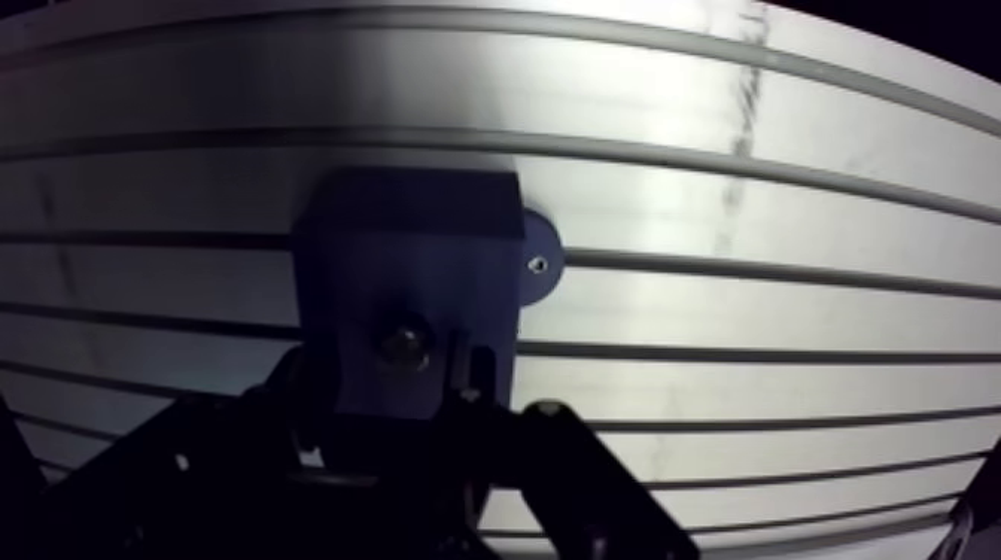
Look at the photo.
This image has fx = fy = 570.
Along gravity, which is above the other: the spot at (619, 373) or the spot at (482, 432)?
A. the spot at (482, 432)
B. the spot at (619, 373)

A. the spot at (482, 432)

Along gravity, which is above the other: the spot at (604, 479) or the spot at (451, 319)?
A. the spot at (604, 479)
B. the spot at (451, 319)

A. the spot at (604, 479)

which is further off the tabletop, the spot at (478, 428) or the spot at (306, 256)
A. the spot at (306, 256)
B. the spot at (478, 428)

B. the spot at (478, 428)

